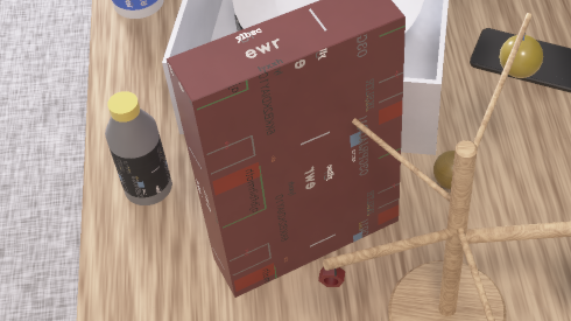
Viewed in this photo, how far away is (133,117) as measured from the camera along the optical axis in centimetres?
101.0

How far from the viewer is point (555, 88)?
1.165m

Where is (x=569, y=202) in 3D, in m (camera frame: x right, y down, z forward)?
(0.314, 0.047, 1.064)

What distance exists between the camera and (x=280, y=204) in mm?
939

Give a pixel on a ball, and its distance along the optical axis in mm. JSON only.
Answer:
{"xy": [523, 56], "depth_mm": 867}

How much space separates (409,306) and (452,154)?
0.597ft

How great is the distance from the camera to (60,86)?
2.121m

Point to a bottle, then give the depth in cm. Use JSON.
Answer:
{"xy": [136, 151], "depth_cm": 103.0}

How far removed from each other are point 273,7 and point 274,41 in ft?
1.333

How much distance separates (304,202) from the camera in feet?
3.135

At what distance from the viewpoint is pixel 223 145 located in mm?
838

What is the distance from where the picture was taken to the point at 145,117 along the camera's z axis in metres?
1.028

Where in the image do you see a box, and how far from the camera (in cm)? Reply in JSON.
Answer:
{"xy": [295, 132], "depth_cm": 87.1}

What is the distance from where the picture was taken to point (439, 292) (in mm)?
991

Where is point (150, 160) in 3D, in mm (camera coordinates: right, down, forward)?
(-141, 0, 1051)
